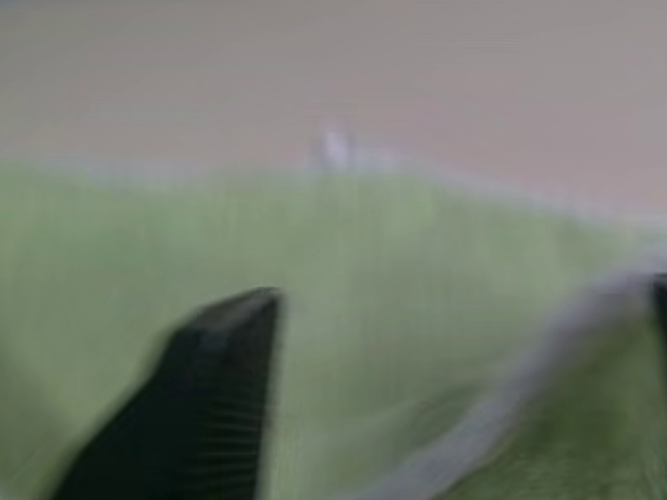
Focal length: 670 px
Depth of point (598, 225) from the viewer (cm)?
Answer:
23.3
Looking at this photo, what's the depth of point (358, 166) (cm)?
Answer:
30.9
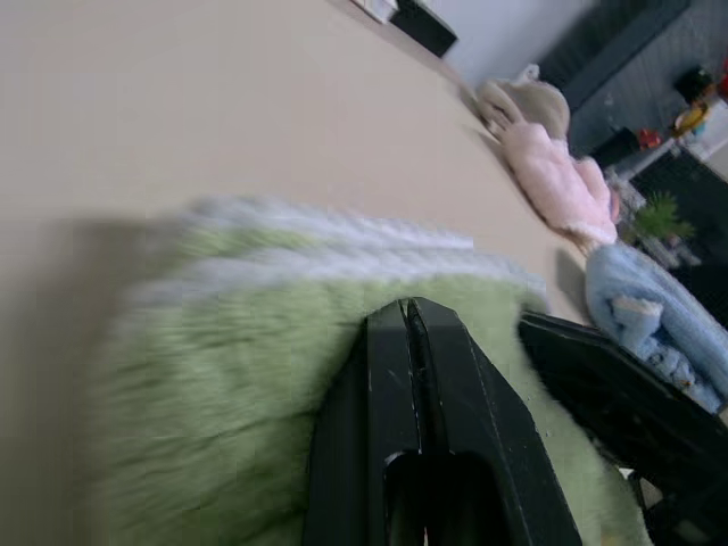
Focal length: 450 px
Depth of point (393, 34) from the viewer (cm)?
Answer:
55.2
Looking at this photo, what's the depth of point (552, 16) (cm)?
Answer:
93.3
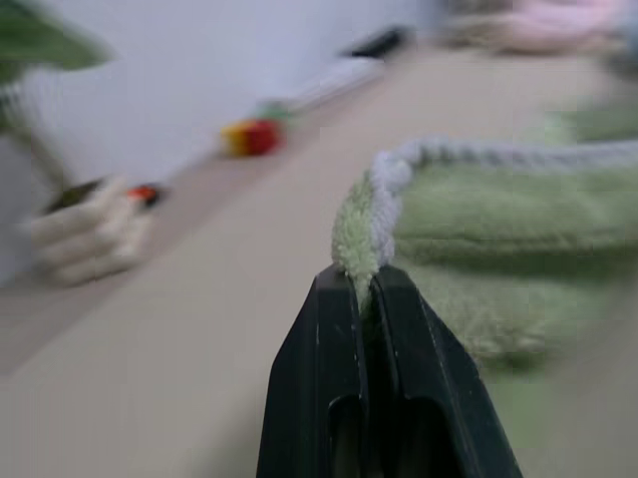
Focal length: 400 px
Depth of point (401, 168) from the viewer (cm)?
Answer:
9.8
Looking at this photo, what's the depth of point (84, 210) (cm)?
Answer:
37.9
